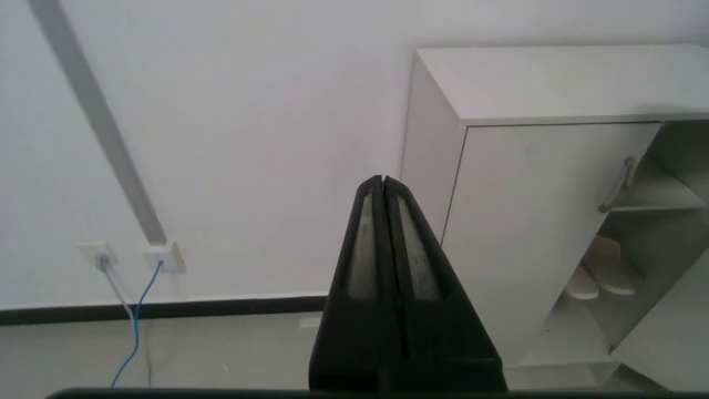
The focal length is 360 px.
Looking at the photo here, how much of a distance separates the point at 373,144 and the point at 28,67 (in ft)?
2.262

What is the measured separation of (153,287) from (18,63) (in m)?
0.667

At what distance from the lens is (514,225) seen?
58.0 cm

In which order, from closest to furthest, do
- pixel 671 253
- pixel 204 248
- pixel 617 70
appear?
pixel 617 70
pixel 671 253
pixel 204 248

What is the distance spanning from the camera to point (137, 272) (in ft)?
3.453

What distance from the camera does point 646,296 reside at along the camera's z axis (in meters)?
0.851

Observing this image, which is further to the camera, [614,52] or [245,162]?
[245,162]

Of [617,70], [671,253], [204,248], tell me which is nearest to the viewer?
[617,70]

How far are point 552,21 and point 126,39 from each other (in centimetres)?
80.0

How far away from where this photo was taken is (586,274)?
85.5 cm

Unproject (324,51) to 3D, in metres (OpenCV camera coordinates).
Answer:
(-0.055, -0.293, 0.694)

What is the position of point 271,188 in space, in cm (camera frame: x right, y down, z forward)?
(-19.8, -3.8, 89.1)

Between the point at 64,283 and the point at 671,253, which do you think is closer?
the point at 671,253

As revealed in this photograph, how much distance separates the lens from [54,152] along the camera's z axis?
31.31 inches

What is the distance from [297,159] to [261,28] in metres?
0.285

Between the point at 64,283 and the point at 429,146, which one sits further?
the point at 64,283

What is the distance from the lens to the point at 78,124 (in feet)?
2.477

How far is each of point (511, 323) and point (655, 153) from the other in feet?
1.657

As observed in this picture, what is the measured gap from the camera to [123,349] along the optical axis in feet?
3.686

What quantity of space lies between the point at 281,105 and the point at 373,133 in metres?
0.208

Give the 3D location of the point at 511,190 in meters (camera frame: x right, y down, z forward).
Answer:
(0.232, -0.021, 0.527)

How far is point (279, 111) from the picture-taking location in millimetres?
764

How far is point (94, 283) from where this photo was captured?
1077 mm
